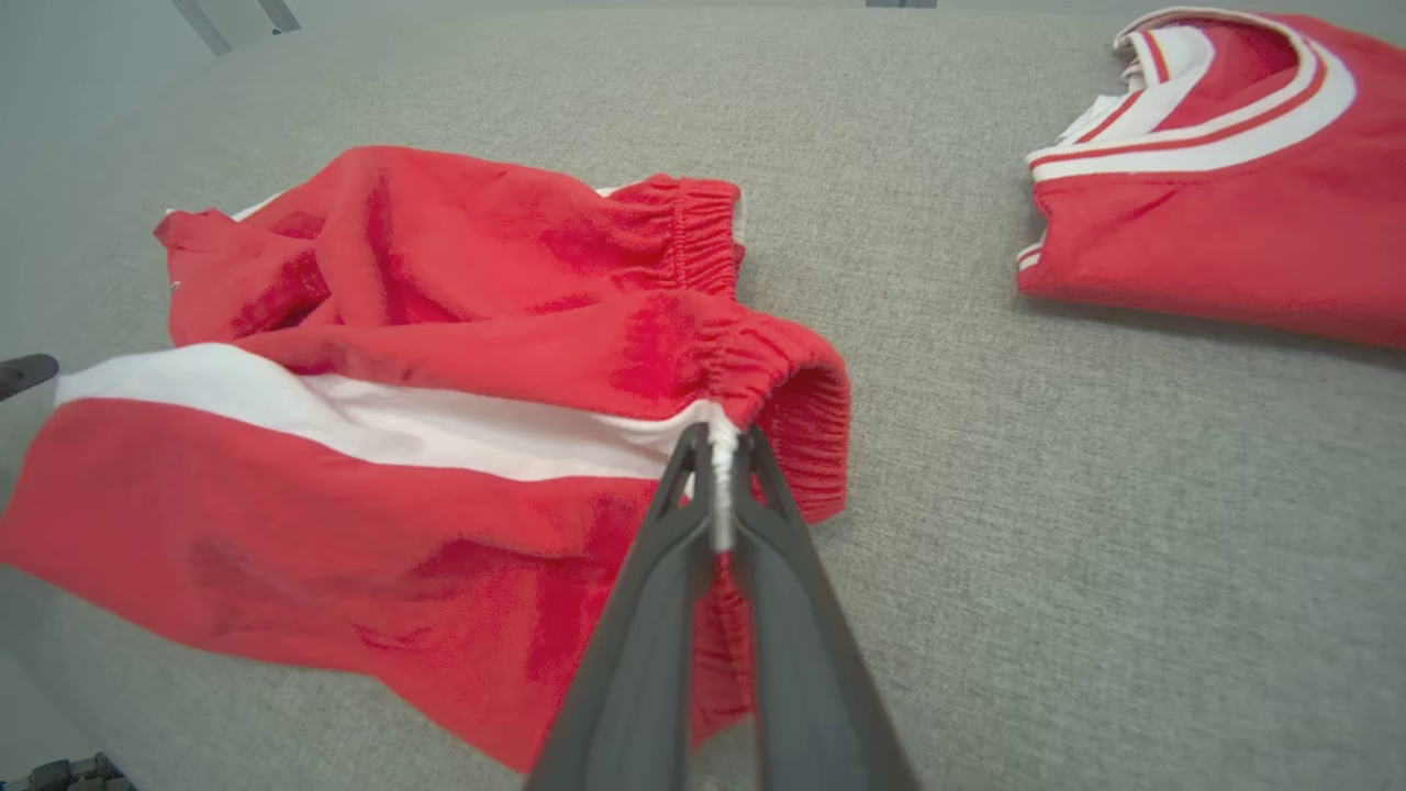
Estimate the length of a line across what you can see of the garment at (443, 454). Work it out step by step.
Physical size ≈ 16.0 cm
Endpoints: (362, 671), (550, 174)
Size in pixels = sqrt((550 - 362)^2 + (671 - 174)^2) = 531 px
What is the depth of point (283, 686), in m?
0.156
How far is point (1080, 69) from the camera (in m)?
0.229
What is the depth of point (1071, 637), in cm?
12.0
